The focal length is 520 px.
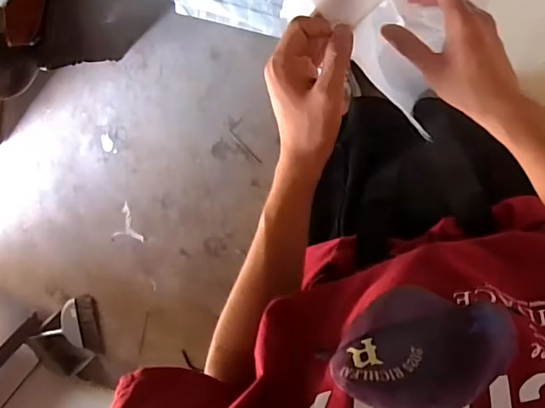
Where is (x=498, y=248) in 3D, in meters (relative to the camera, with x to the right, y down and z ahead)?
(0.162, 0.033, 0.349)

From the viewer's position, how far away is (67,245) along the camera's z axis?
67.97 inches

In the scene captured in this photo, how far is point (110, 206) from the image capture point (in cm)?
164.5

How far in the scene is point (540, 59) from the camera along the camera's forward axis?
623mm

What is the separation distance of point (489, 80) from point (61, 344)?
194.2cm

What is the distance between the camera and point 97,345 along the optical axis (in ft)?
6.082

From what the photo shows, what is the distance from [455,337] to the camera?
0.278 metres

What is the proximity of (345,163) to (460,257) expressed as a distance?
26.9cm

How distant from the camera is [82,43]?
1289 mm

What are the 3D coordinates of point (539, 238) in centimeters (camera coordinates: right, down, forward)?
(19.5, 2.7, 34.8)

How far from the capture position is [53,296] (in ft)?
5.928

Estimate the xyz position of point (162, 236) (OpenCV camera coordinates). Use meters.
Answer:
(-0.354, 0.101, 1.621)

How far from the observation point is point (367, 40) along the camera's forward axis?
48.7 centimetres

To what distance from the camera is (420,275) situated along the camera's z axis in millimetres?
343
